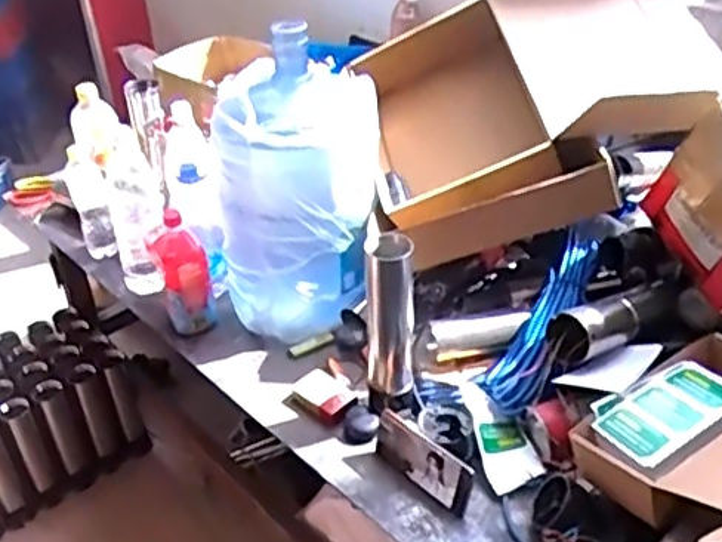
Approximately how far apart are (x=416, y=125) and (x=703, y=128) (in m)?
0.515

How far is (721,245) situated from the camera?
1.166 metres

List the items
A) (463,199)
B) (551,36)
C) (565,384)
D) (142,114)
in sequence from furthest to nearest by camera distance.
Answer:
(142,114) > (551,36) > (463,199) > (565,384)

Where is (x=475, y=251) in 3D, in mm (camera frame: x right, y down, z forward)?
(176, -31, 1278)

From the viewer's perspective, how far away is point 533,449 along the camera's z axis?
1.168m

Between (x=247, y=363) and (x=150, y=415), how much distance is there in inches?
26.24

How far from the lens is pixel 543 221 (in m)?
1.261

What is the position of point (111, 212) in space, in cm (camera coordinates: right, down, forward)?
(-47.9, -11.2, 157.0)

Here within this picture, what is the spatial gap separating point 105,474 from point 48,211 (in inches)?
25.01

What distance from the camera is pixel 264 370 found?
135.0 centimetres

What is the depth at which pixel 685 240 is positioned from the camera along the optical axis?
1225mm

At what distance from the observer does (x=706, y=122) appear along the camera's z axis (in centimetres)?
117.9

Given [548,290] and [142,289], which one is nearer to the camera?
[548,290]

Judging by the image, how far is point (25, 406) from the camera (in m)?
1.766

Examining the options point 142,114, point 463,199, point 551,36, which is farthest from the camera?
point 142,114

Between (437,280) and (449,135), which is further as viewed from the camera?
(449,135)

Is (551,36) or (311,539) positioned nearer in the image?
(551,36)

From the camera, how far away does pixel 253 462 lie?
191.7cm

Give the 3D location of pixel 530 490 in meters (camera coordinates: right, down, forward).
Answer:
(0.224, 0.291, 1.103)

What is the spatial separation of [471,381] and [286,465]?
790 mm

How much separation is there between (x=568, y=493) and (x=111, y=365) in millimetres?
1138

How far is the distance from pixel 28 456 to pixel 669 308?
138.9 centimetres

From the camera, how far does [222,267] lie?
1479 mm
